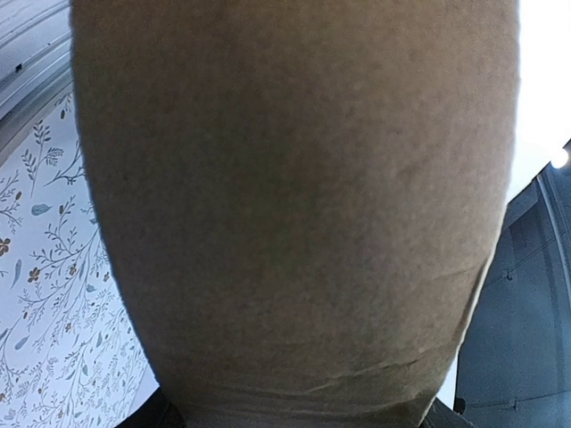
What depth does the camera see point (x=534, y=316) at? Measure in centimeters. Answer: 215.1 cm
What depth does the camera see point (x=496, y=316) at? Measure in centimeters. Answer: 258.2 cm
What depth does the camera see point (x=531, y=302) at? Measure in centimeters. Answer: 224.8 cm
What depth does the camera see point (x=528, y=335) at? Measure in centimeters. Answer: 214.0 cm
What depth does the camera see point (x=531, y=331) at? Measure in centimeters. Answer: 213.1 cm
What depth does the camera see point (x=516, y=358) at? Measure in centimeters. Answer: 216.7 cm
